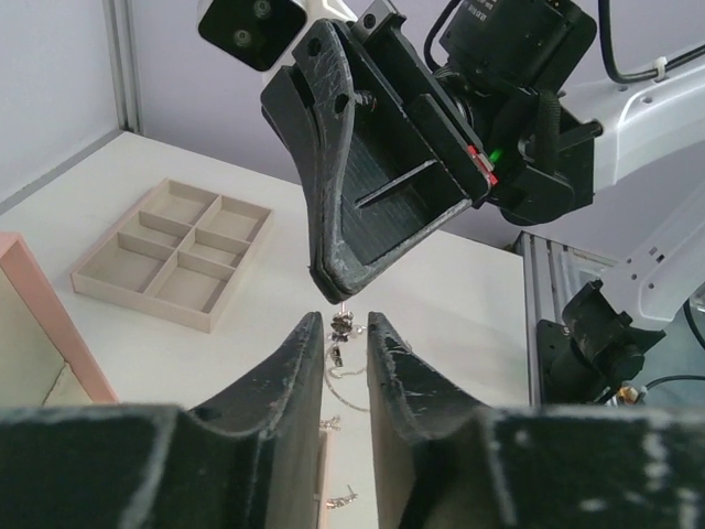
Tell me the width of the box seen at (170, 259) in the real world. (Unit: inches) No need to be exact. 7 in.
